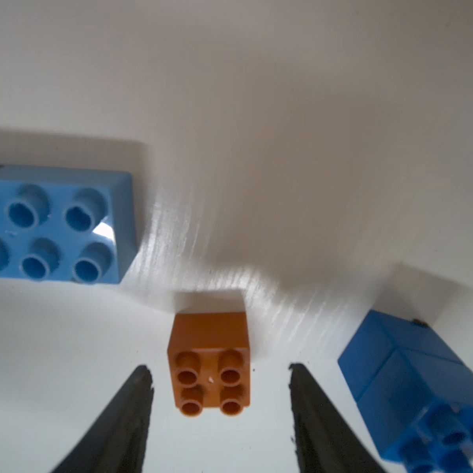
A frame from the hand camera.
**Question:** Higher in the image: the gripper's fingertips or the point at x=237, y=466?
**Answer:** The gripper's fingertips

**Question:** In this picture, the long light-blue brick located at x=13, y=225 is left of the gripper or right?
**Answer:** Left

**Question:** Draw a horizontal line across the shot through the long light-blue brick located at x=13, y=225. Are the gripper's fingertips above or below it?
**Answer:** Below

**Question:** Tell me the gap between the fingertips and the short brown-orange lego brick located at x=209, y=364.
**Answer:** Roughly 0.9 centimeters

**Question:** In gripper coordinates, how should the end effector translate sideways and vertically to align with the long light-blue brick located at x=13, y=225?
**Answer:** Left by 6.2 centimeters, up by 5.4 centimeters

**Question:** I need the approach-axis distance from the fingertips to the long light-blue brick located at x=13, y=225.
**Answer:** Roughly 1.0 centimeters

